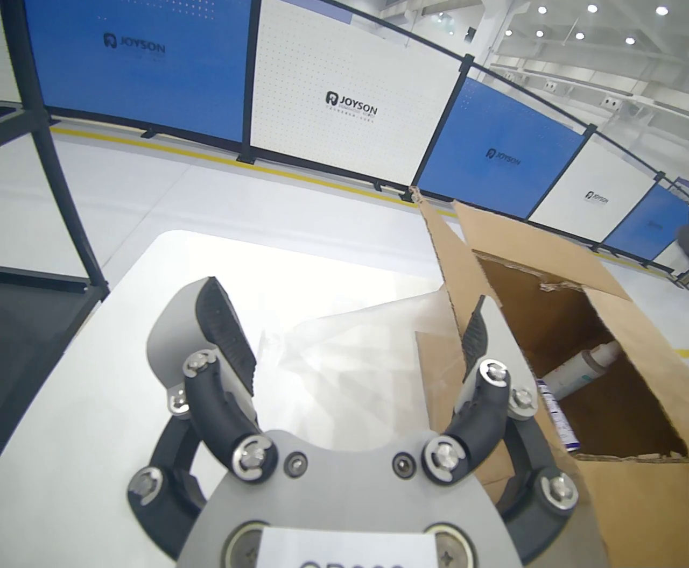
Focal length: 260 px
From the camera's point of view, is point <313, 216> more than 4 m away? Return a boolean.
false
Which one is more in the foreground, point <407, 155> or point <324, 295>? Use a full sentence.
Of point <407, 155> and point <324, 295>, the shallower in depth is point <324, 295>.
How far does the camera sit from point <102, 238>? Use a full sentence.
Point <102, 238> is at a depth of 1.07 m.
Depth of point <300, 390> from the viewer? Use a full sentence.
Point <300, 390> sits 0.30 m from the camera.
